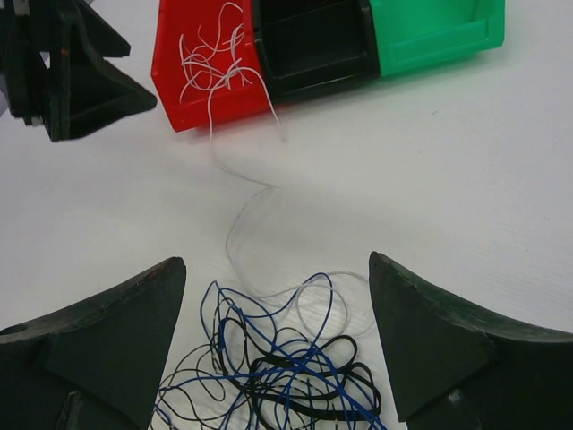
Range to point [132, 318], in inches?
3.9 in from the camera.
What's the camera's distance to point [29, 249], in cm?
Approximately 43.2 cm.
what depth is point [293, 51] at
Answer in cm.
Roughly 45.1 cm from the viewpoint.
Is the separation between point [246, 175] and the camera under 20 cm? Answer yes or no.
No.
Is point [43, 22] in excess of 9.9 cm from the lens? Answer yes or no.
Yes.
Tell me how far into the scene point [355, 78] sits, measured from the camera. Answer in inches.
I'd estimate 14.7 in.
